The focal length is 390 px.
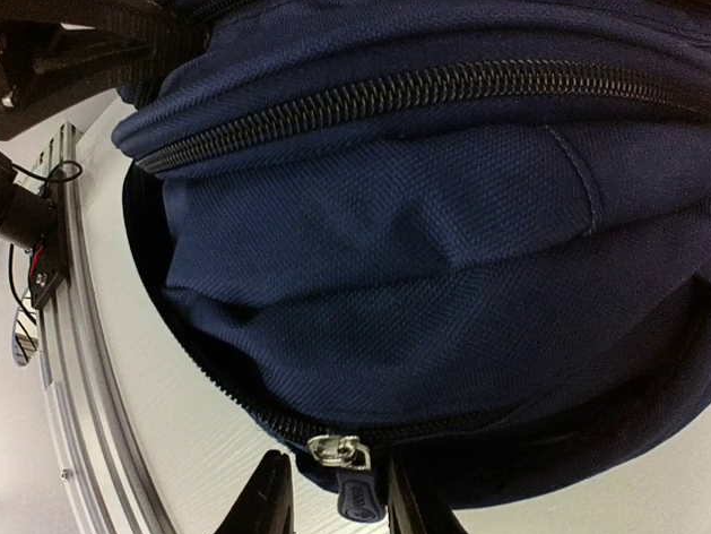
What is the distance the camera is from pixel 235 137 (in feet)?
0.233

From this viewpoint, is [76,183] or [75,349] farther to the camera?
[76,183]

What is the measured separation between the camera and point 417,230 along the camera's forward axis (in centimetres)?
6.4

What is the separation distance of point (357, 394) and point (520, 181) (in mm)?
48

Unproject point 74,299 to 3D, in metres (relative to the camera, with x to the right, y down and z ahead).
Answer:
(-0.259, 0.029, 0.294)

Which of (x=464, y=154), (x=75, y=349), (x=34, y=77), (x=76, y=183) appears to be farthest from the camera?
(x=76, y=183)

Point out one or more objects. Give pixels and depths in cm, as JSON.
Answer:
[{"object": "metal slider", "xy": [340, 451], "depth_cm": 7.9}, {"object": "metal rail", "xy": [74, 370], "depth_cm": 26.0}]

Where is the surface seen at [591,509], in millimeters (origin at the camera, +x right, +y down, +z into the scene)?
(105, 106, 127)

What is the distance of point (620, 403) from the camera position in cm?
7.8

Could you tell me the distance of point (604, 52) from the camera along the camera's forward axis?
5.6 centimetres

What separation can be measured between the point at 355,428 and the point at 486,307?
0.123 feet

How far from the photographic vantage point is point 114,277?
0.957 ft

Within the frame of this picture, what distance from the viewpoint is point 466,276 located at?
0.064m

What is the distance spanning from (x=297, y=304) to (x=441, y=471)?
5.4 cm

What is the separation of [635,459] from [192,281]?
185 millimetres

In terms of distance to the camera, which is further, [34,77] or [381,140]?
[34,77]

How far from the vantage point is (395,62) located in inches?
2.42

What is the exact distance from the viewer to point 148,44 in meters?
0.095
